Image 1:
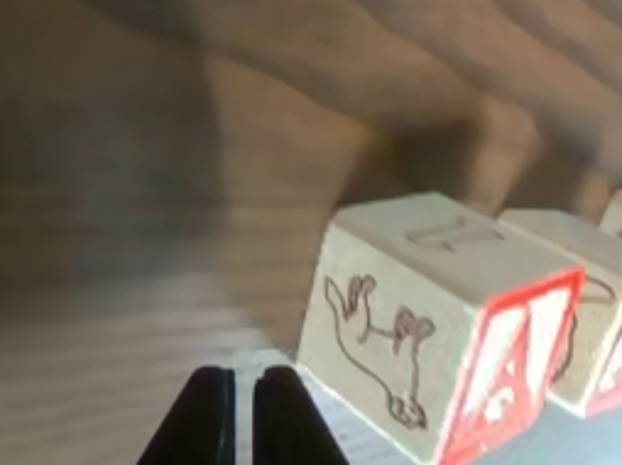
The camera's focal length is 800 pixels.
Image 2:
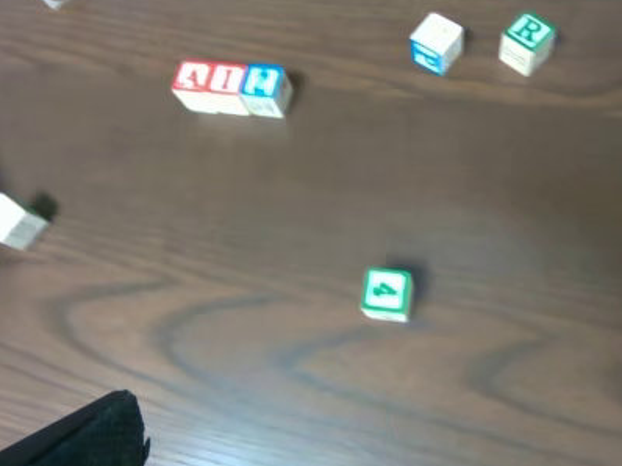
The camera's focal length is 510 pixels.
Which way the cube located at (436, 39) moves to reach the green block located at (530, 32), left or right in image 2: right.
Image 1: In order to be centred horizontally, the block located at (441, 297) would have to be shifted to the left.
